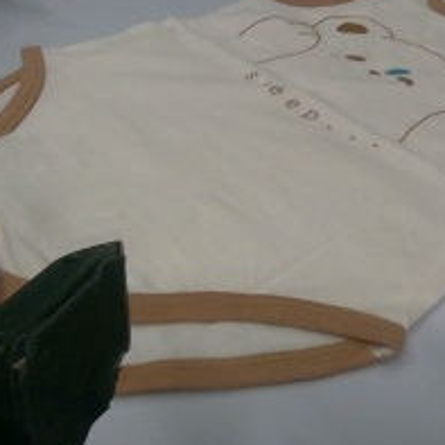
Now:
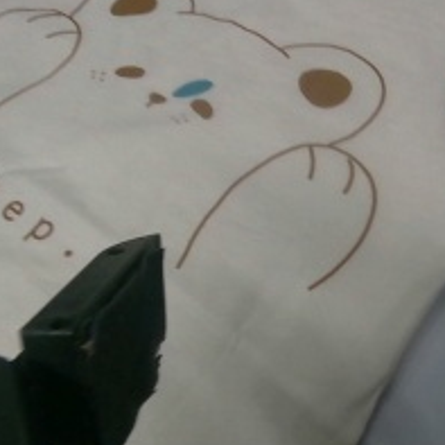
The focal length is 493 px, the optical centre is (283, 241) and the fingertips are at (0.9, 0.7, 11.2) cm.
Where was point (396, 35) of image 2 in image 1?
out of view
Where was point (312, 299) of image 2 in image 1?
out of view
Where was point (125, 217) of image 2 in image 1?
[364, 117]
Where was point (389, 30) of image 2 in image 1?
out of view
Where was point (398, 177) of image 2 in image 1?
out of view
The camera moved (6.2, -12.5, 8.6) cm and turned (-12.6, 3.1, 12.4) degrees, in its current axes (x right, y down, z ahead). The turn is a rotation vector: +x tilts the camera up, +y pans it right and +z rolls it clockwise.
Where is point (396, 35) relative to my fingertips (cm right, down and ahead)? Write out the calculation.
Same point in image 1: out of view, so can't triangulate
Depth by eye ≈ 21.0 cm
Right of the camera = (x - centre x) · depth / focal length = (396 - 283) · 21.0 / 493 = 4.8 cm
Down from the camera = (y - centre y) · depth / focal length = (35 - 241) · 21.0 / 493 = -8.8 cm
Offset = (right, down, depth) - fingertips = (4.8, -8.8, 21.0) - (0.9, 0.7, 11.2) = (3.9, -9.5, 9.8) cm
Between the fingers? no
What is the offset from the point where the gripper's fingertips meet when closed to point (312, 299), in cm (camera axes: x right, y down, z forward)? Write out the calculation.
Same point in image 1: out of view, so can't triangulate
Depth by eye ≈ 14.6 cm
Right of the camera = (x - centre x) · depth / focal length = (312 - 283) · 14.6 / 493 = 0.9 cm
Down from the camera = (y - centre y) · depth / focal length = (299 - 241) · 14.6 / 493 = 1.7 cm
Offset = (right, down, depth) - fingertips = (0.9, 1.7, 14.6) - (0.9, 0.7, 11.2) = (0.0, 1.0, 3.4) cm
Between the fingers? no
